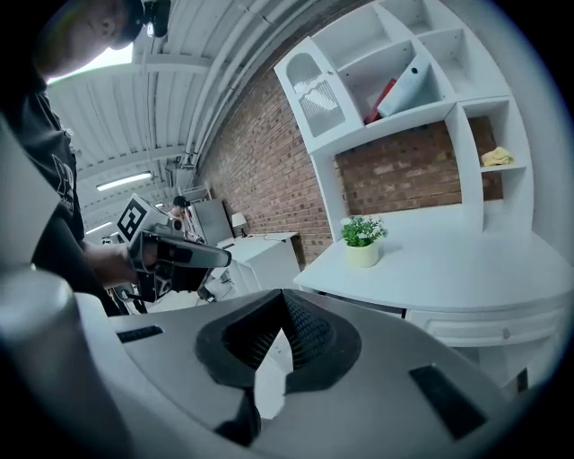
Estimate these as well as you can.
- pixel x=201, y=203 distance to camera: 210 centimeters
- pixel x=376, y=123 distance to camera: 40 centimeters
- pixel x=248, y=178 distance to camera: 164 centimeters
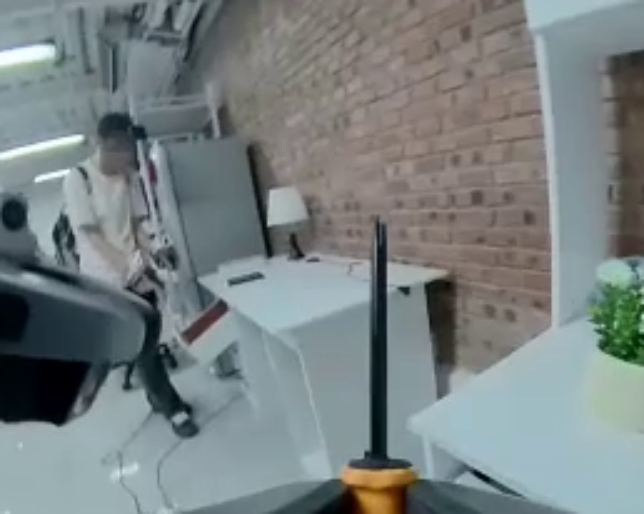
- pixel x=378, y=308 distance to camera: 12 centimeters
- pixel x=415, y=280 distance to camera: 115 centimeters
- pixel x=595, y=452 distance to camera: 29 centimeters
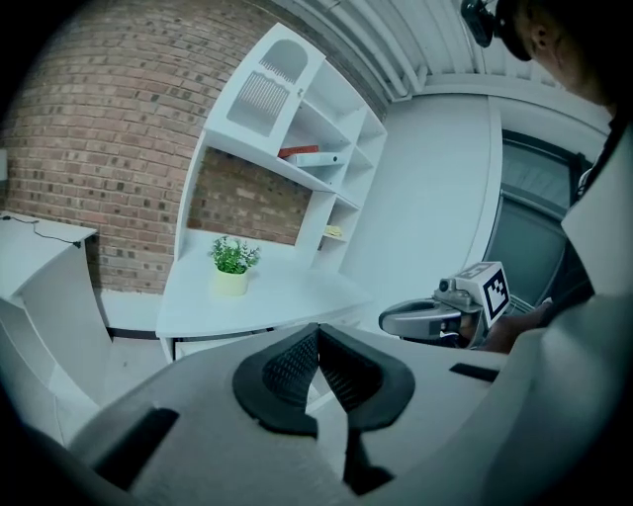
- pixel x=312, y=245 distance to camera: 94 centimeters
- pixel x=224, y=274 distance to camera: 42 centimeters
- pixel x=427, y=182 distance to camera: 94 centimeters
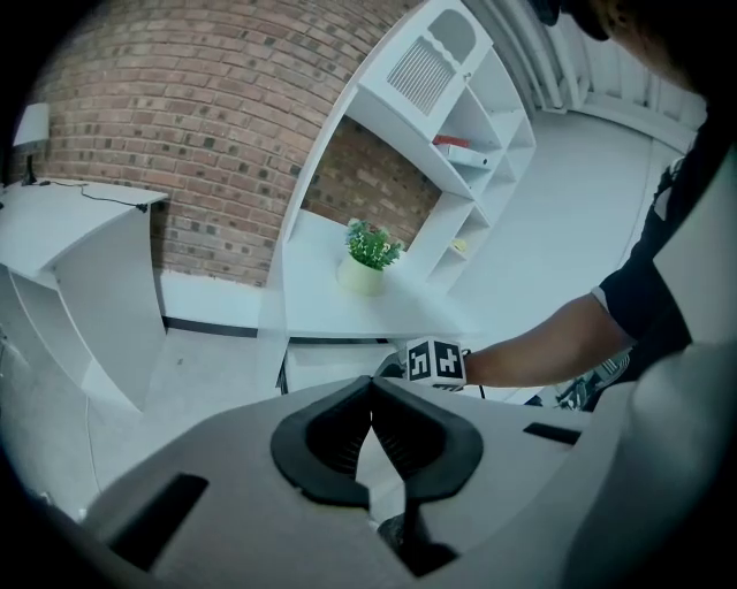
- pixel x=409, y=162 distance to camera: 78 centimeters
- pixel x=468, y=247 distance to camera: 98 centimeters
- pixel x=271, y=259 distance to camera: 80 centimeters
